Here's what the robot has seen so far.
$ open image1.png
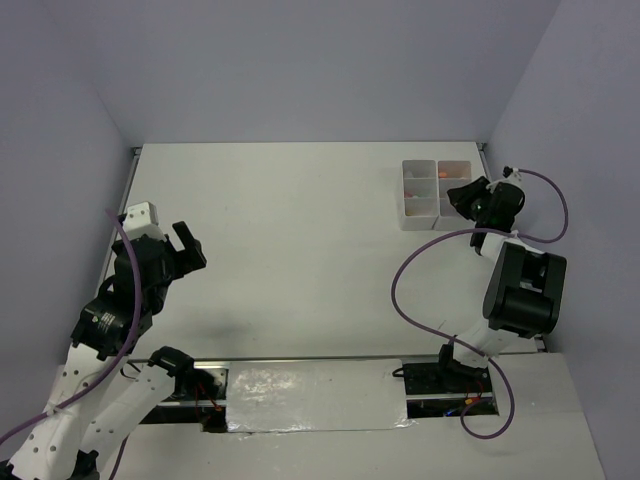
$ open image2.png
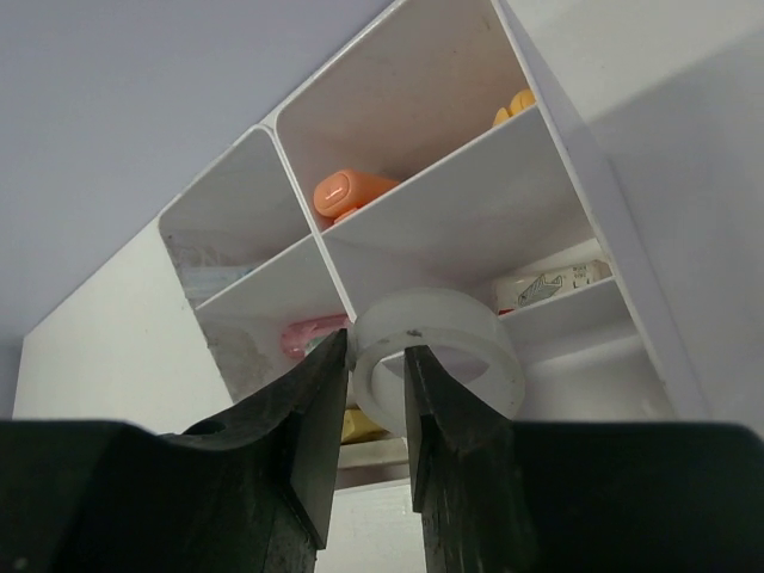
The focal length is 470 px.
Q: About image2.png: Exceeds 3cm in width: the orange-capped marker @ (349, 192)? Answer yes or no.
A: no
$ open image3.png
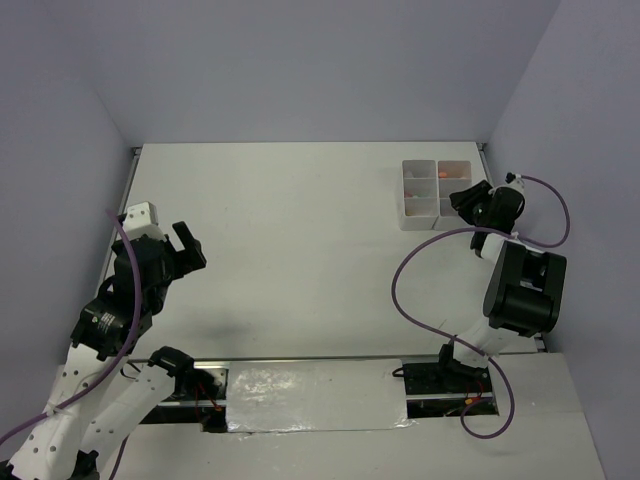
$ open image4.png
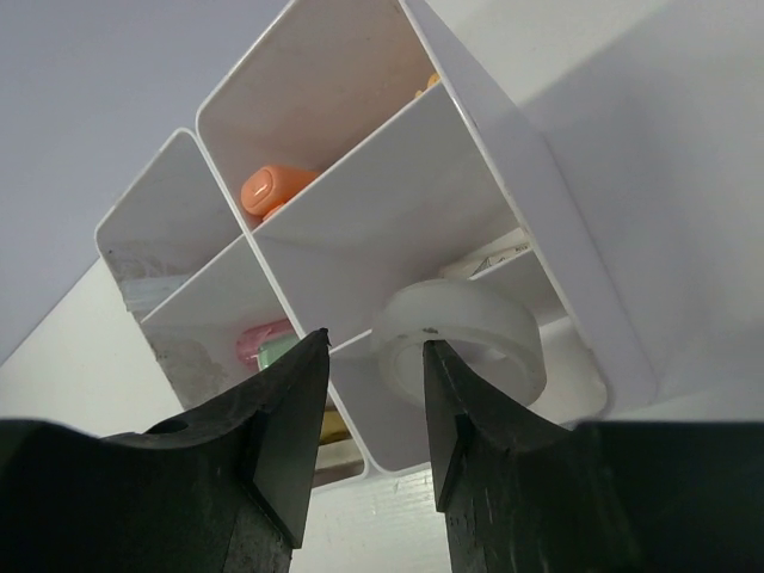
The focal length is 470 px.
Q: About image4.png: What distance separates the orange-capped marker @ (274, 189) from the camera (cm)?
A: 17.2cm
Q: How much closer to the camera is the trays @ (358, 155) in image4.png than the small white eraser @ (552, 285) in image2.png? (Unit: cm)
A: 6.6cm
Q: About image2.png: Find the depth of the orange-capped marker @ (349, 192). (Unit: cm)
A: 17.5cm
